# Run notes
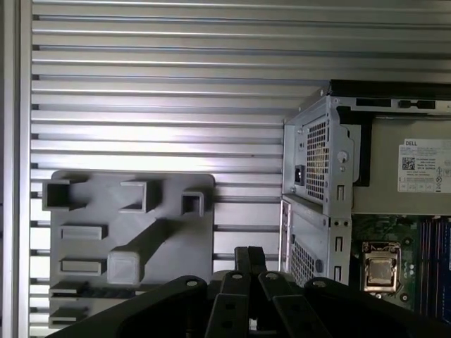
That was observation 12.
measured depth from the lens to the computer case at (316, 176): 27.7 centimetres
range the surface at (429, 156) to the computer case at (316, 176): 9.3 centimetres
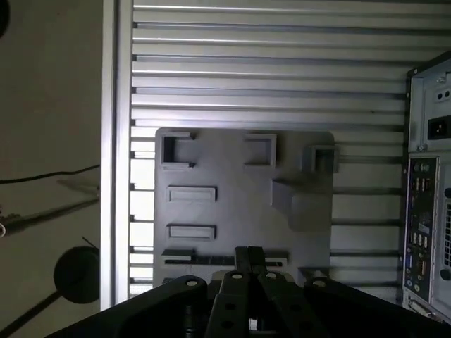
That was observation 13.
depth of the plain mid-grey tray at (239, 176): 33.7 centimetres
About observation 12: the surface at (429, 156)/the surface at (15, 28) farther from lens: the surface at (15, 28)
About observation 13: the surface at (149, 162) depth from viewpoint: 34.4 centimetres
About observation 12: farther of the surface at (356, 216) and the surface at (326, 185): the surface at (356, 216)
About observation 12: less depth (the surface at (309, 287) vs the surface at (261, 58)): the surface at (309, 287)
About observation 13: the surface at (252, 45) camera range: 34.0 centimetres
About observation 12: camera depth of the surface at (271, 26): 36.8 centimetres
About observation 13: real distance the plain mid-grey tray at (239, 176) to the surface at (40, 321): 131.3 centimetres
